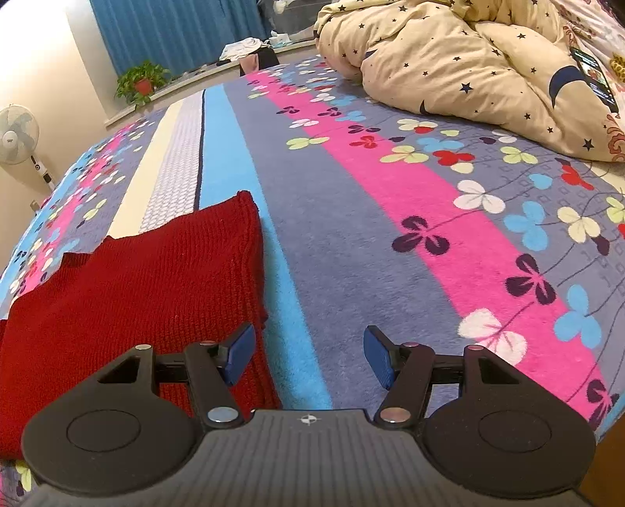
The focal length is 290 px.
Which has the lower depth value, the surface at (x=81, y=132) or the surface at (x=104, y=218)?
The surface at (x=104, y=218)
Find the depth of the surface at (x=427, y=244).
0.280 metres
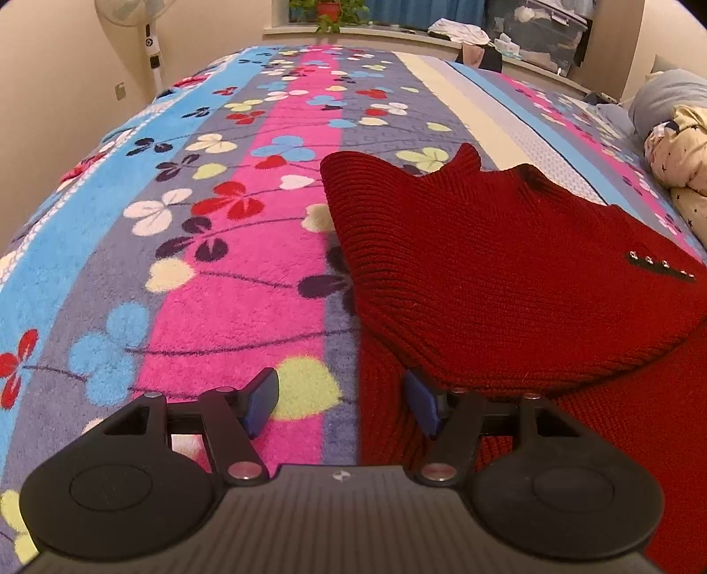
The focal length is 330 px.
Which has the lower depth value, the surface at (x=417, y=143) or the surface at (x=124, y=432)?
The surface at (x=124, y=432)
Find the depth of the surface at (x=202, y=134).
0.384 metres
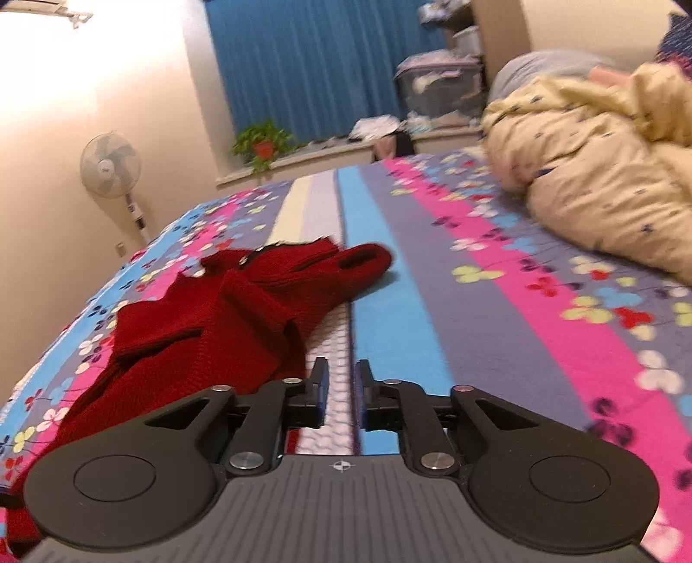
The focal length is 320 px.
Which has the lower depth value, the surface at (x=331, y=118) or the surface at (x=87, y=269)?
The surface at (x=87, y=269)
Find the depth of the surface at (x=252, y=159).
2.046 metres
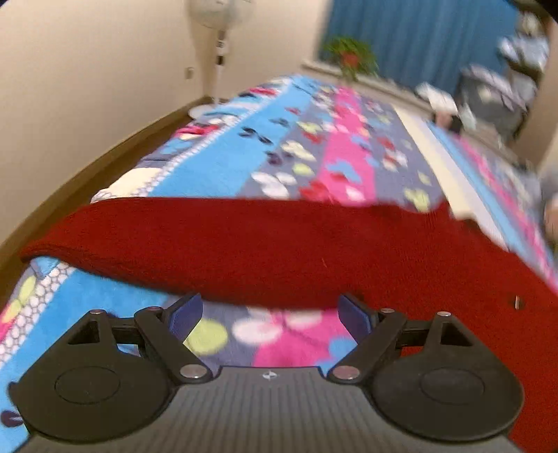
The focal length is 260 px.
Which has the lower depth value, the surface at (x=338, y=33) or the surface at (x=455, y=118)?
The surface at (x=455, y=118)
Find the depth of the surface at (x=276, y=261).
0.258 metres
